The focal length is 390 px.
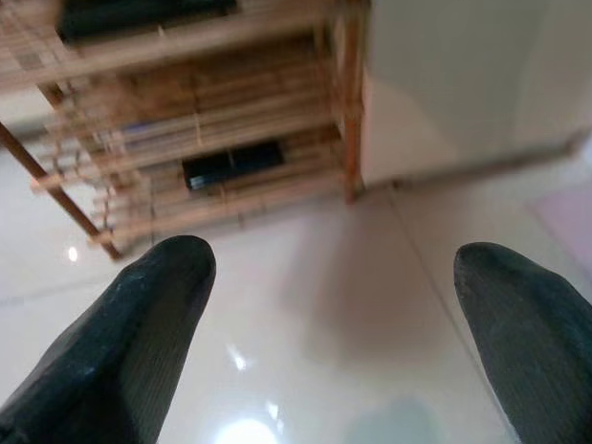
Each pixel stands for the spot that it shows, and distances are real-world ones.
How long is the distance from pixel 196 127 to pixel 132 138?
0.133m

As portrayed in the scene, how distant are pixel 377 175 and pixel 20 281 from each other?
83.3 cm

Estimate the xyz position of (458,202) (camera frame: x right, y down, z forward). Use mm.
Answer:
(371, -45, 878)

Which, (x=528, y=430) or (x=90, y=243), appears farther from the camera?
(x=90, y=243)

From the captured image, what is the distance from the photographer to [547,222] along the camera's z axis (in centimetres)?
82.7

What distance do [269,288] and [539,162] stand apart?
704 mm

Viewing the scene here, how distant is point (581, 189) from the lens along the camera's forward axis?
0.855m

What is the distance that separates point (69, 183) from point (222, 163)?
300 mm

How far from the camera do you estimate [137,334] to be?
2.45 inches

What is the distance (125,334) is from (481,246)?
3.07 inches

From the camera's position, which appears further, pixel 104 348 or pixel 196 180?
pixel 196 180

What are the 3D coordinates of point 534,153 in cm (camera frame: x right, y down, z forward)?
(57.9, -16.6, 92.7)

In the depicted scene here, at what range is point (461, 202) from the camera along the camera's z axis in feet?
2.877

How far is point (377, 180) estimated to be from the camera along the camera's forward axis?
0.846 metres

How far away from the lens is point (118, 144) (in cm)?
80.1

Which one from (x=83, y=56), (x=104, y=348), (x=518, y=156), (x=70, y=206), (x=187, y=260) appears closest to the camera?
(x=104, y=348)

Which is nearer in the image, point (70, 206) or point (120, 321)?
point (120, 321)

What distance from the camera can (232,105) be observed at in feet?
2.627

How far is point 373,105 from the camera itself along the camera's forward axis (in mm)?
681

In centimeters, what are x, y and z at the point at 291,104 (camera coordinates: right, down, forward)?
(-1.0, -23.6, 78.0)

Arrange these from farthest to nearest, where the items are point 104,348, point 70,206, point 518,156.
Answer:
1. point 518,156
2. point 70,206
3. point 104,348

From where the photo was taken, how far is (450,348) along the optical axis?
2.380 ft

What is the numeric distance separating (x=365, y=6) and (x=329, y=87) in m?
0.234
